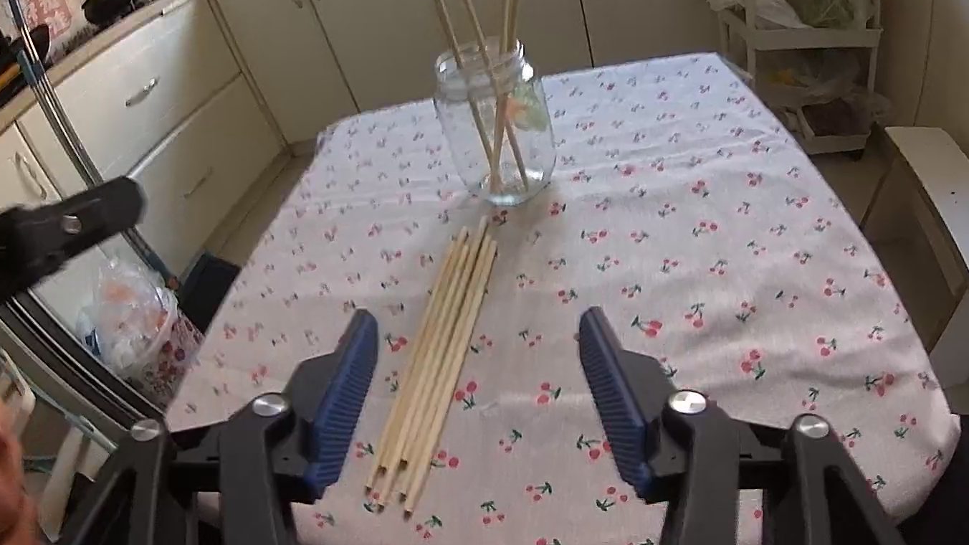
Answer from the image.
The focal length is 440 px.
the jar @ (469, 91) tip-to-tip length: 0.132 m
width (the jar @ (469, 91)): 0.078 m
